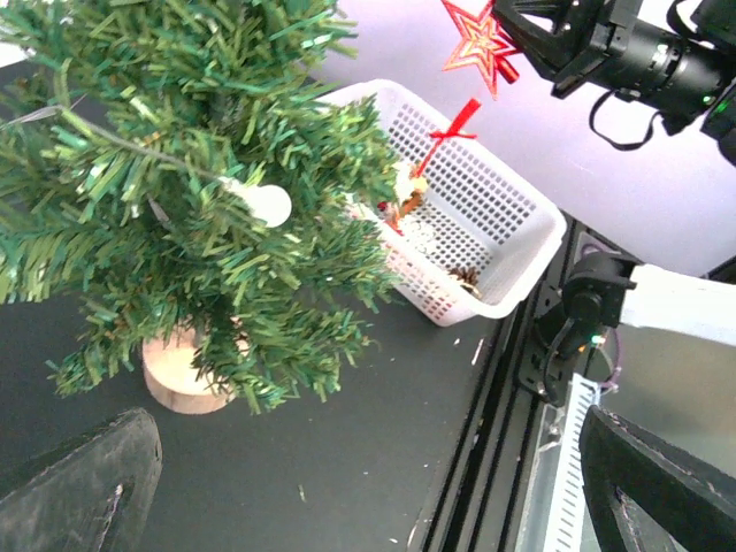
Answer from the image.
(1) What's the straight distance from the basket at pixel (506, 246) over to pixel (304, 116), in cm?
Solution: Around 54.0 cm.
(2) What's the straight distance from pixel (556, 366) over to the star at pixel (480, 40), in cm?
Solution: Around 40.6 cm.
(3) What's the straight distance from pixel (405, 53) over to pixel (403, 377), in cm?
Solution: Around 56.6 cm.
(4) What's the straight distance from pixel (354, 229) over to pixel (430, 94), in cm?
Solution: Around 59.7 cm.
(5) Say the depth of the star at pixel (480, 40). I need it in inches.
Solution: That's 14.8 in.
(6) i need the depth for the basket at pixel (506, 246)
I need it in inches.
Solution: 26.3 in or so.
